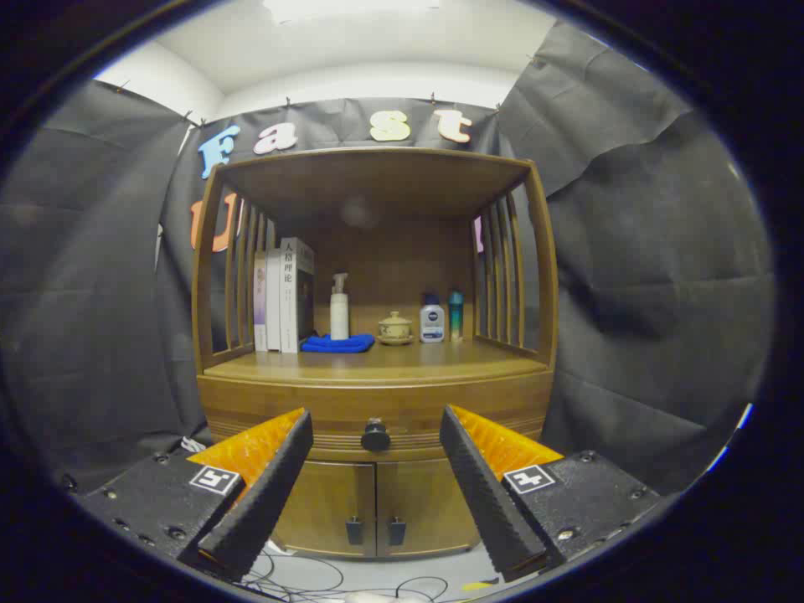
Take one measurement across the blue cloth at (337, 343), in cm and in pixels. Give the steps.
True span: about 14.7 cm
Edges: (303, 343), (373, 343)
Apparent span = 373 - 303 = 70 px
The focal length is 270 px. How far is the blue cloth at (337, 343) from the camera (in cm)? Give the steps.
Distance from the camera = focal length * true span / apparent span = 270 * 14.7 / 70 = 56.7 cm
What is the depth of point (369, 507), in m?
0.301
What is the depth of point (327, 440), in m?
0.323
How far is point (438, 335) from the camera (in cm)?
65.1
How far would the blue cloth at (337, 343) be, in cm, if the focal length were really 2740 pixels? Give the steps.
Distance from the camera = focal length * true span / apparent span = 2740 * 14.7 / 70 = 575.4 cm
